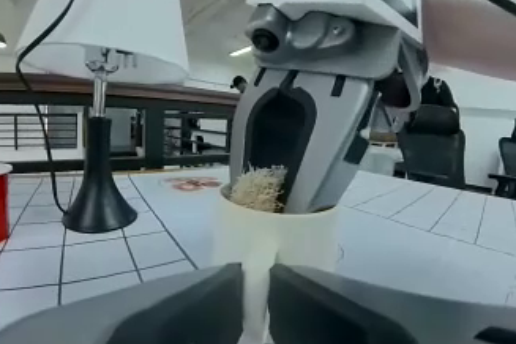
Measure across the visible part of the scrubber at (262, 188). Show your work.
Real size ~ 3.1 cm
Endpoints: (230, 185), (282, 190)
Size in pixels = sqrt((282 - 230)**2 + (190 - 185)**2) = 52 px
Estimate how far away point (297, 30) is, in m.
0.13
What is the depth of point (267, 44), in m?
0.14
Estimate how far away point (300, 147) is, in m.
0.12
